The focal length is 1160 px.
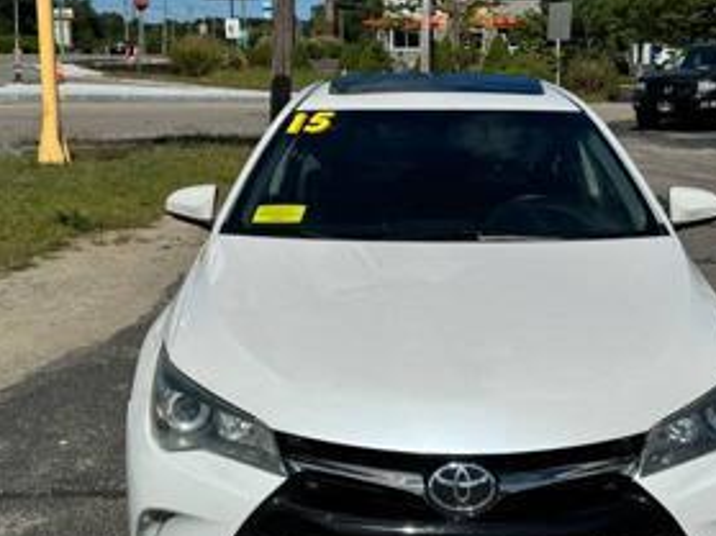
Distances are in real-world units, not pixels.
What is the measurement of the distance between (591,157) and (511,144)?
316mm

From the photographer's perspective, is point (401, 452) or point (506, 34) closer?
point (401, 452)

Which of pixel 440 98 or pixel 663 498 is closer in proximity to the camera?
pixel 663 498

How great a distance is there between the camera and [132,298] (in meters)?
7.49

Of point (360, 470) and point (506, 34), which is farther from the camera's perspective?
point (506, 34)

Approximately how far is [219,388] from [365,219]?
1276 millimetres

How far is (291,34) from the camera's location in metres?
16.8

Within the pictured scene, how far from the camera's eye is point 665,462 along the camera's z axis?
8.92 ft

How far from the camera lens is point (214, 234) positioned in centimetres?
401

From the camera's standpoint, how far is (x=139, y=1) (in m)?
52.9

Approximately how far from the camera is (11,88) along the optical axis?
96.0 ft

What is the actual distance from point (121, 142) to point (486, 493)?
1553 cm

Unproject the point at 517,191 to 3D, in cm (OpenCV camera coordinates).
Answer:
(58, -28, 421)

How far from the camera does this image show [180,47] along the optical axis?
45.7 m

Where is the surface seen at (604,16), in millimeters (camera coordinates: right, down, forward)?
(11481, -11718, 52852)

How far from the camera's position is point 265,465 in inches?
107

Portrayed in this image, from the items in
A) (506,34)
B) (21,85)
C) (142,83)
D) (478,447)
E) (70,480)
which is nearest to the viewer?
(478,447)

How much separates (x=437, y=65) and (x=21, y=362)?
3531 centimetres

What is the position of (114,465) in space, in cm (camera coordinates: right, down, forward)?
(-93, 75, 451)

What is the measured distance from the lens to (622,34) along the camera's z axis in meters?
55.5

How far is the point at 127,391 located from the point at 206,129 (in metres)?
15.4

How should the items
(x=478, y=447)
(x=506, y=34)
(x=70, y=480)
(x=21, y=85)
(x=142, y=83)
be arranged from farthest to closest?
(x=506, y=34) → (x=142, y=83) → (x=21, y=85) → (x=70, y=480) → (x=478, y=447)

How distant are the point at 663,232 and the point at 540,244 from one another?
1.63ft
